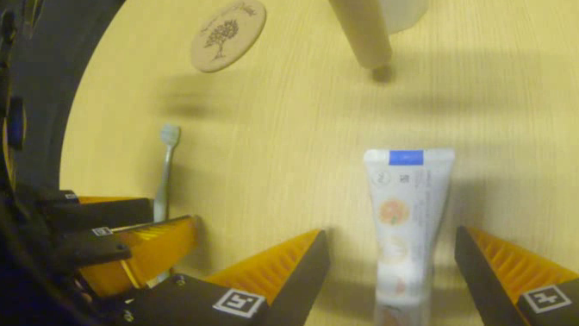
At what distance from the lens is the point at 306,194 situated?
178mm

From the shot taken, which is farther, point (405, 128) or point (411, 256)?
point (405, 128)

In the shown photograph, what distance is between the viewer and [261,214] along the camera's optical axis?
0.19 meters

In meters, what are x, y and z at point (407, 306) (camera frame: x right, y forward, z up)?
(0.052, 0.122, -0.091)

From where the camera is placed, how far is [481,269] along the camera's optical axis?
96 millimetres

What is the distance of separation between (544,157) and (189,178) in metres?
0.26

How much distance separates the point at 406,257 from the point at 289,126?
4.76 inches

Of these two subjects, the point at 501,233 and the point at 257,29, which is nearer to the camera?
the point at 501,233

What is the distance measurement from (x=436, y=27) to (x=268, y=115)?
0.14 metres

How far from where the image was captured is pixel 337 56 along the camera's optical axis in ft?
0.60

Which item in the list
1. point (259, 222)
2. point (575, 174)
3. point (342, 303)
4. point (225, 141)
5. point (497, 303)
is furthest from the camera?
point (225, 141)

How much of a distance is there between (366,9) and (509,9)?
135 millimetres

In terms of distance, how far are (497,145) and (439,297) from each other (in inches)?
4.38

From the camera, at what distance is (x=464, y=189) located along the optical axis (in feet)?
0.43

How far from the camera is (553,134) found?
0.348 ft

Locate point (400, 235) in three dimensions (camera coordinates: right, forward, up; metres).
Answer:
(0.053, 0.131, -0.044)

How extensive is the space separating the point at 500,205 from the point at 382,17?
13.3cm

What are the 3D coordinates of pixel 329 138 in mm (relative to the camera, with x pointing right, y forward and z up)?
(26, 176, 18)

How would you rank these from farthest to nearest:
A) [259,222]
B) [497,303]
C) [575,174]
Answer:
1. [259,222]
2. [575,174]
3. [497,303]

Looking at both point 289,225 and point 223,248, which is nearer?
point 289,225

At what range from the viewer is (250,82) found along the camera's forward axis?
217mm

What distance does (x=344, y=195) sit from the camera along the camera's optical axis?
0.17 metres

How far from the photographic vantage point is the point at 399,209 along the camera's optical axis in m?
0.13
